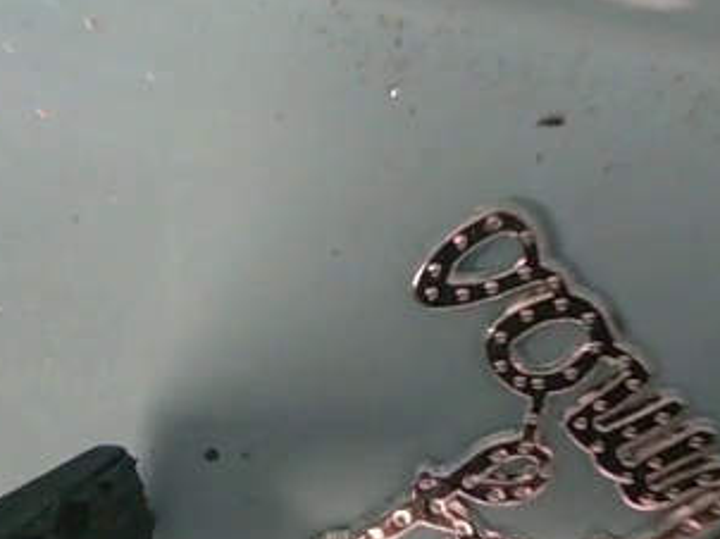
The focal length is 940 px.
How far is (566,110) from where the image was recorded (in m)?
0.090

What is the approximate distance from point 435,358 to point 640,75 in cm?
3.6

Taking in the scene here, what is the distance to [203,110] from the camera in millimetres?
96

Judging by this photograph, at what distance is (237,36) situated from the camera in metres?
0.093

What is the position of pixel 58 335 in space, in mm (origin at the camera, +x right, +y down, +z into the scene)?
(-31, 6, 104)

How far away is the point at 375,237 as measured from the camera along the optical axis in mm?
96

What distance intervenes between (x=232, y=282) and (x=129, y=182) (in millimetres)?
14

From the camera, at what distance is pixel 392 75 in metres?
0.092

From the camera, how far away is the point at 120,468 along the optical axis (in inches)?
3.81

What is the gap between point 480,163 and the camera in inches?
3.64

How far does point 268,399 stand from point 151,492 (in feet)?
0.055

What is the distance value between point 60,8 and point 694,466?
0.262 feet

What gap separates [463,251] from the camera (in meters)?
0.095

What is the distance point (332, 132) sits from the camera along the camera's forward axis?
0.094m

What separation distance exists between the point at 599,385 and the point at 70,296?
0.183 feet

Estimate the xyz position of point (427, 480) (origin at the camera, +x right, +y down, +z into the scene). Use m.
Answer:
(0.008, 0.022, 0.102)

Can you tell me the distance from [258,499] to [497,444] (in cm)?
2.6

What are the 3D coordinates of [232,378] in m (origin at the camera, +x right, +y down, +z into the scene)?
(-0.013, 0.011, 0.103)
